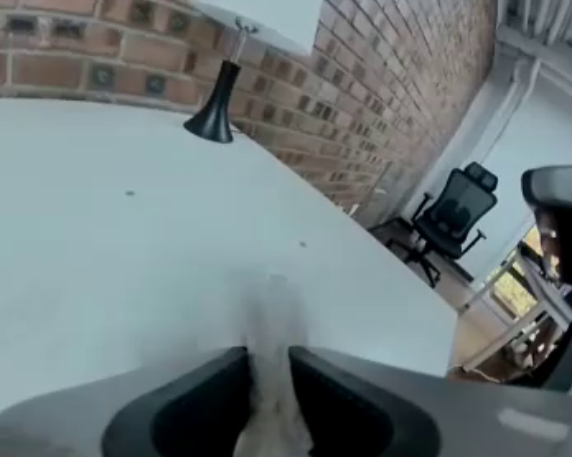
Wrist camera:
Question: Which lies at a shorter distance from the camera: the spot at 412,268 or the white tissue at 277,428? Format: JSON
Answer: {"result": "white tissue at 277,428"}

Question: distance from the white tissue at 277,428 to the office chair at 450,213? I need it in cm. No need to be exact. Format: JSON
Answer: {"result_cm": 263}

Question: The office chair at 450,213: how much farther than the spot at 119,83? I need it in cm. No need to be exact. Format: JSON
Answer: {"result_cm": 184}

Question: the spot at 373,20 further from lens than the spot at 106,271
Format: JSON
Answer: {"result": true}

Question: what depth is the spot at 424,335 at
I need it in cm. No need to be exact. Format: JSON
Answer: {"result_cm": 25}

